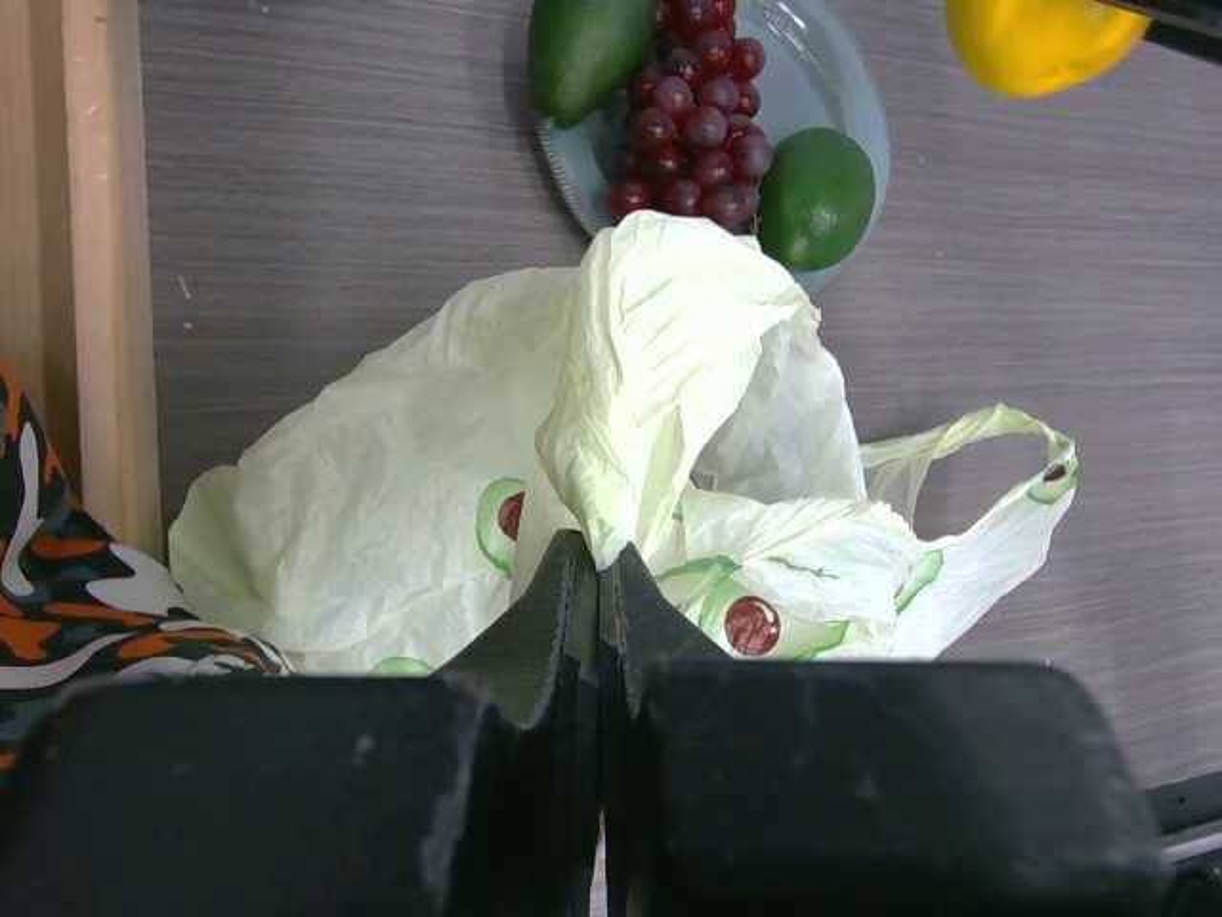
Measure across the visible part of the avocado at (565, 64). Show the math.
Real size ~ 5.3 cm
Endpoints: (527, 64), (636, 64)
Size in the image = 636 - 527 = 109 px
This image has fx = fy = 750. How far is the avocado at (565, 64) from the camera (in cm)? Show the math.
Depth = focal length * real size / size in the image = 750 * 5.3 / 109 = 36.5 cm
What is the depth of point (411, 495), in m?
0.271
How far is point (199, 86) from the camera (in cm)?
35.1
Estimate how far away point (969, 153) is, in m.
0.501
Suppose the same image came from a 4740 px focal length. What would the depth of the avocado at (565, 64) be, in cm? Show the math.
Depth = focal length * real size / size in the image = 4740 * 5.3 / 109 = 230.5 cm
